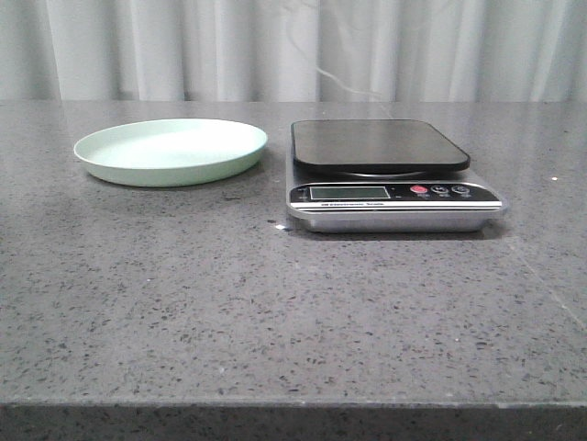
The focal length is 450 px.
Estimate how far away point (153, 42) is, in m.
0.730
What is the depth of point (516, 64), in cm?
80.0
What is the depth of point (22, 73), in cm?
78.0
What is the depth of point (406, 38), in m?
0.779
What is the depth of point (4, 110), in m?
0.779
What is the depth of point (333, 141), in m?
0.847
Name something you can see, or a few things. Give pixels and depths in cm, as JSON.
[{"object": "black silver kitchen scale", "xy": [366, 186], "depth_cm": 32.6}, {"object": "white pleated curtain", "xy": [296, 50], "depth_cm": 73.6}]
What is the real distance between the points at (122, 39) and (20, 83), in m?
0.189
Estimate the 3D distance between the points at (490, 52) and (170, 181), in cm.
67.1
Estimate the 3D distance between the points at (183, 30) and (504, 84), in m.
0.581
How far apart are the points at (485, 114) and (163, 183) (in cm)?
67.1
